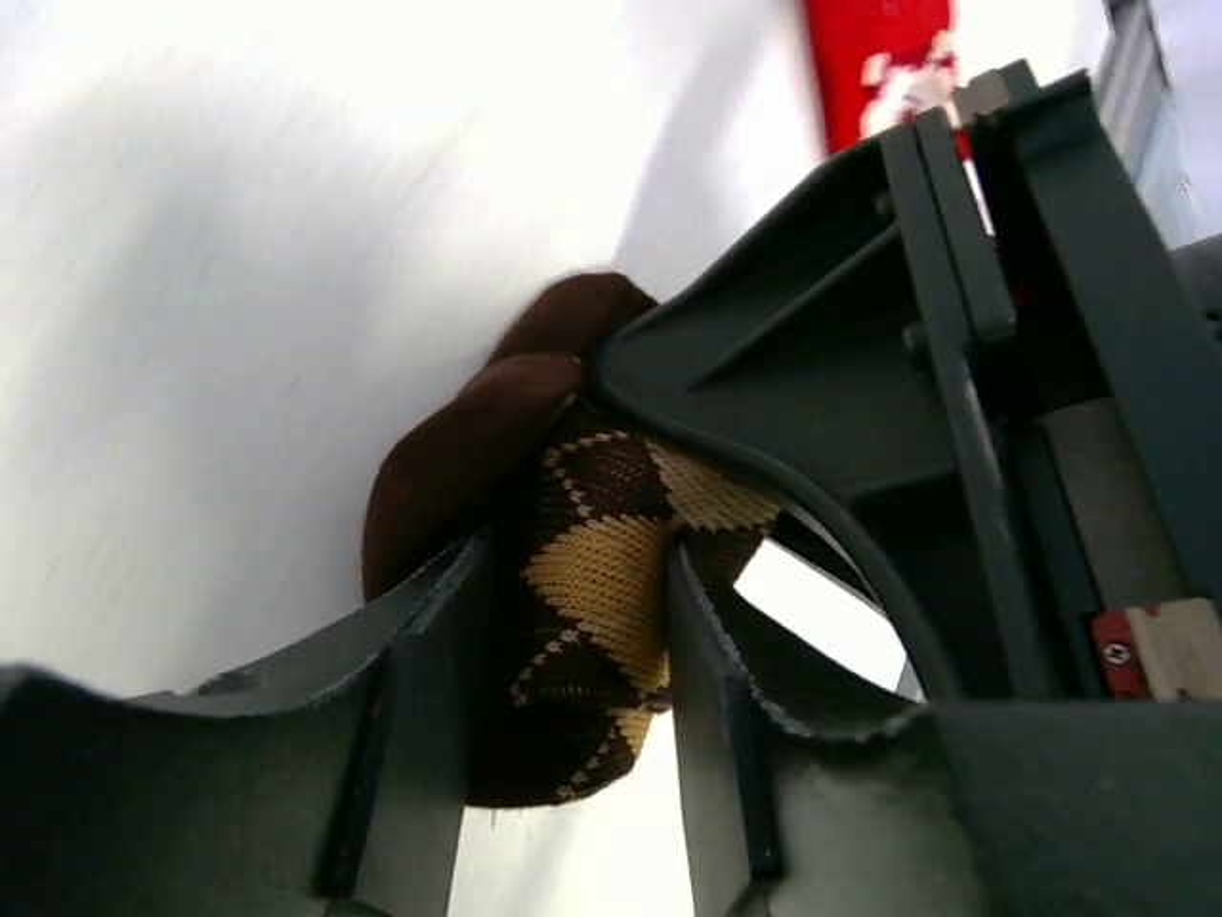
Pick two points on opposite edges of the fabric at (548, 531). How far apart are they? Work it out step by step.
Real span ≈ 7.1 cm
Edges: (464, 390), (657, 711)
Span in the image = sqrt((657 - 464)^2 + (711 - 390)^2) = 375 px
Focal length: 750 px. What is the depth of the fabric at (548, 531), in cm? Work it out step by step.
Distance = focal length * real span / span in the image = 750 * 7.1 / 375 = 14.2 cm
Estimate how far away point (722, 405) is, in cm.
13.2
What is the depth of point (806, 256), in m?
0.14
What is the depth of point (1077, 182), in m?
0.10
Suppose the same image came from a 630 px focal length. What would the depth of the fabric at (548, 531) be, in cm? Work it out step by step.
Distance = focal length * real span / span in the image = 630 * 7.1 / 375 = 11.9 cm
